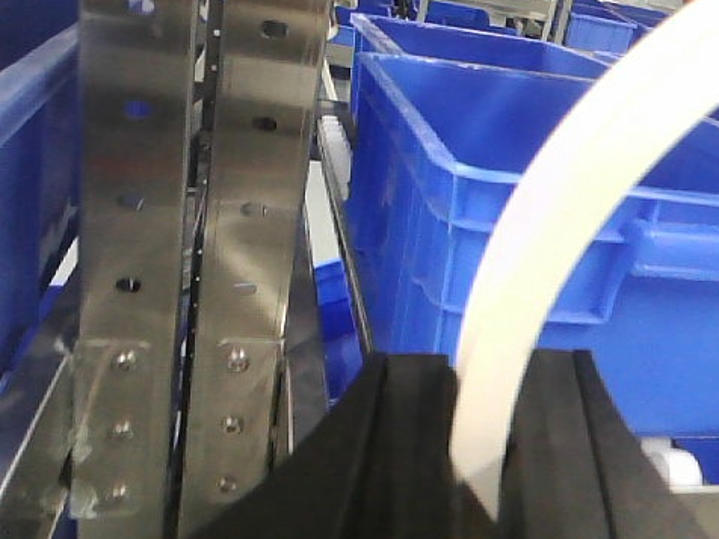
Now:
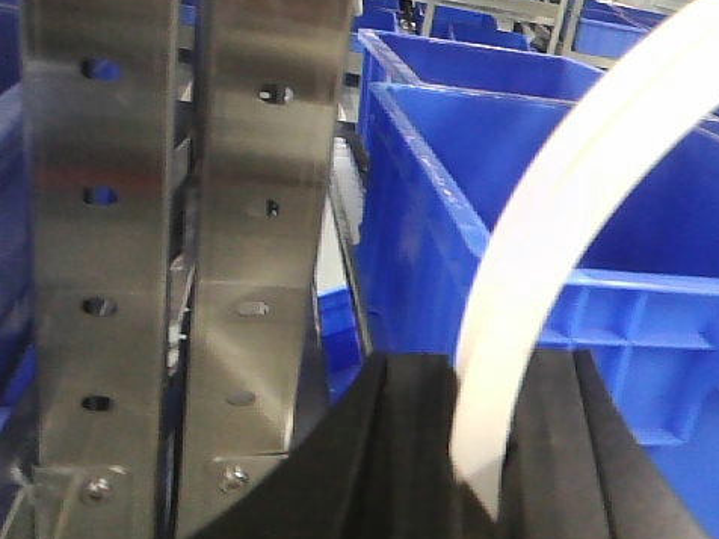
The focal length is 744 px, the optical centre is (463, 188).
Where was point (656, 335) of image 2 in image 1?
hidden
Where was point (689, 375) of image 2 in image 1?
[610, 265]
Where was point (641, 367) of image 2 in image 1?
hidden
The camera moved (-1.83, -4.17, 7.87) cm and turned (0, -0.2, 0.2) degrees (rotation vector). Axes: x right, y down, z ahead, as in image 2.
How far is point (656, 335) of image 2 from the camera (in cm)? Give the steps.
In image 1: hidden, so can't triangulate
Depth by eye ~ 32.8 cm
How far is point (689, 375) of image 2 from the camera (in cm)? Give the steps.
In image 1: (610, 265)
Lens distortion: small
Corrected for the turn = (610, 265) rotated by (0, 0.2, -0.2) degrees = (613, 265)
Shift in y = 265 - 375 = -110 px
Pixels from centre = 265 - 188 = 77 px
Depth = (focal length * move down - pixels from centre * move ahead) / shift = (744 * (-4.17) - 77 * 7.87) / (-110) = (-3102.48 - 605.99) / (-110) = -3708.47 / (-110) = 33.7 cm
